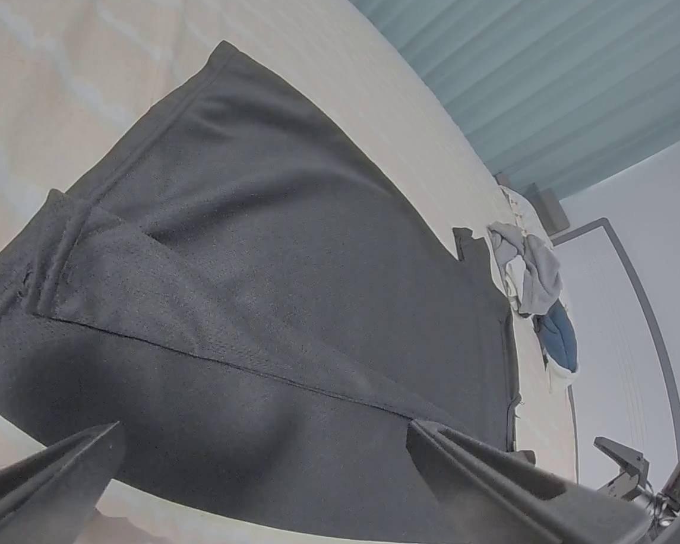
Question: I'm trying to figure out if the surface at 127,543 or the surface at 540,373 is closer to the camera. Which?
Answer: The surface at 127,543

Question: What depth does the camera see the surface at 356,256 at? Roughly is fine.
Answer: 10 inches

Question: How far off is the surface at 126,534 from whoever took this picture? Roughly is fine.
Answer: 3 inches

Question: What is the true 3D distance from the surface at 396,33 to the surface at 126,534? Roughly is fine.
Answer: 68 inches

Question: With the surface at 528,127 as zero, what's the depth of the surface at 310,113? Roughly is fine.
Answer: -49 inches

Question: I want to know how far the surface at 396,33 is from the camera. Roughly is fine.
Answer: 50 inches

